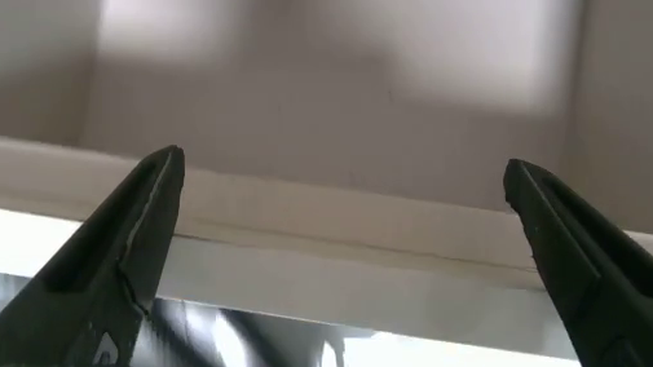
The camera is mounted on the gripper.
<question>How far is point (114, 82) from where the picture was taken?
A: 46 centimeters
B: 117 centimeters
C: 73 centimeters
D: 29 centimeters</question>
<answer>D</answer>
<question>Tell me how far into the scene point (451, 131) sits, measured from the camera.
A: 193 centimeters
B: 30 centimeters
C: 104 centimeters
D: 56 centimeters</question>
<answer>B</answer>
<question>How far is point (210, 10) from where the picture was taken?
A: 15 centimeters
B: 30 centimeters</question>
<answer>B</answer>
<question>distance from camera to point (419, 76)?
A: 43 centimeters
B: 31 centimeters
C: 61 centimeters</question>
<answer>B</answer>
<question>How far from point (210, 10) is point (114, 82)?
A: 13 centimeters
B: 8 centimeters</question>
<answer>B</answer>
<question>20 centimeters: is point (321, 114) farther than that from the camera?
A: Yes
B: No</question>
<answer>A</answer>
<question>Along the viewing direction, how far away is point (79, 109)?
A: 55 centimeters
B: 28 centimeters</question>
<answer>B</answer>
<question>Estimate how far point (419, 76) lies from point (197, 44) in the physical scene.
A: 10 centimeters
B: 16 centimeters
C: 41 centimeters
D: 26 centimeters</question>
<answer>B</answer>
